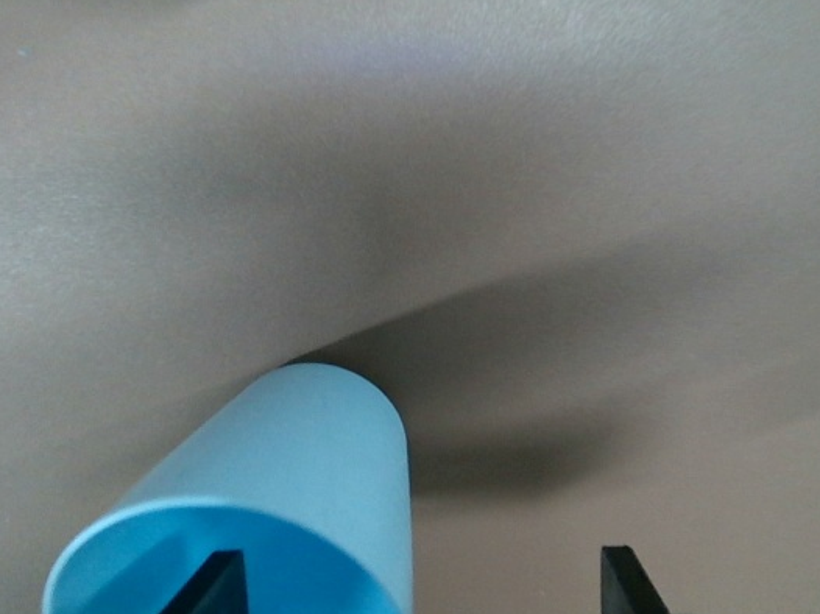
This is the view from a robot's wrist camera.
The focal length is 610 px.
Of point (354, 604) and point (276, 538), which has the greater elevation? Point (354, 604) is higher.
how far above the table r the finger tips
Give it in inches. I'd estimate 2 in.
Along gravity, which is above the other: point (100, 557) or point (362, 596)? Point (100, 557) is higher.
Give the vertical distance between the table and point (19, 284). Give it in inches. It's 0 in up.
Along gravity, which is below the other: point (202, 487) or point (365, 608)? It's point (365, 608).
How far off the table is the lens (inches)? The camera is at 7 in.
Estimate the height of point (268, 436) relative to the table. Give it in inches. Its height is 2 in.
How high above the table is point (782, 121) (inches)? Its height is 0 in.
